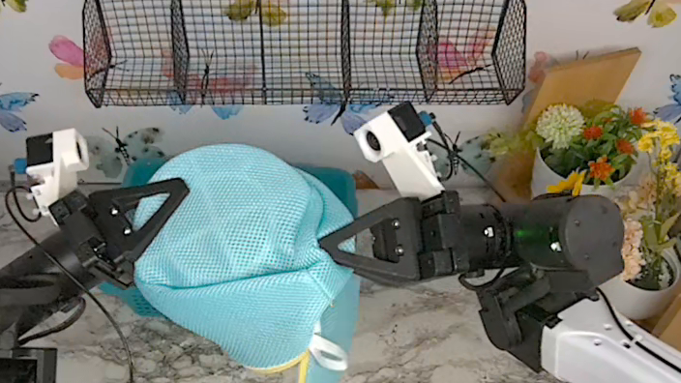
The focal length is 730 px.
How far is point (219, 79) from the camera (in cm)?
111.9
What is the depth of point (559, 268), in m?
0.56
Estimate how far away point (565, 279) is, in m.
0.56
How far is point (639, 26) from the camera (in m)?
1.04
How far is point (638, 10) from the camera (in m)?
1.03
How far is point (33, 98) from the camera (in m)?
1.14
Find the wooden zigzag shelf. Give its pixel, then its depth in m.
(598, 80), 0.999 m
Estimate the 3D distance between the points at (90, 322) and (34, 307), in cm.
47.5
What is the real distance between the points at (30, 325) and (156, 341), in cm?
43.7
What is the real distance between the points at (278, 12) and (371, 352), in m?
0.49
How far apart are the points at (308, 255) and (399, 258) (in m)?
0.07
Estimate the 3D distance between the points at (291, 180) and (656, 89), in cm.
79.2
